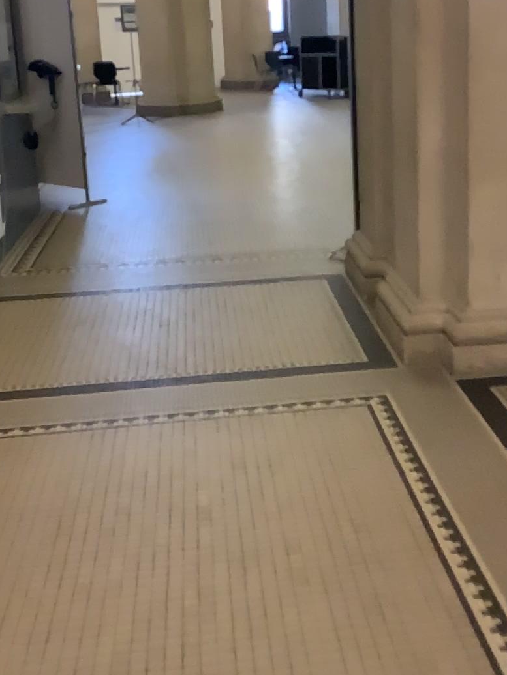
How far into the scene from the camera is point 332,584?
116 inches

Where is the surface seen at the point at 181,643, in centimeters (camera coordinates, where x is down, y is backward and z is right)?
(77, -271, -18)

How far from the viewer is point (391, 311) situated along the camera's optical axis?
4871 millimetres

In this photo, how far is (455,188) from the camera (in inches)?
170

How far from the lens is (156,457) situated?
3824 millimetres

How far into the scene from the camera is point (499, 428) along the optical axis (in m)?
3.92

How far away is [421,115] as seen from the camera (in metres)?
4.51

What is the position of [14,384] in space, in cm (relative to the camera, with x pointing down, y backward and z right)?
(20, -465, -104)

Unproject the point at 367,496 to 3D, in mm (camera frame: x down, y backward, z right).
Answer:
(520, -3436, 373)

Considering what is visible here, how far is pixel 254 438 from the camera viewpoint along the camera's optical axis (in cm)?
395

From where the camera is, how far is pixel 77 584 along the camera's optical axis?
302 cm

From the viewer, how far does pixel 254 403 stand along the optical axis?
4.28 meters
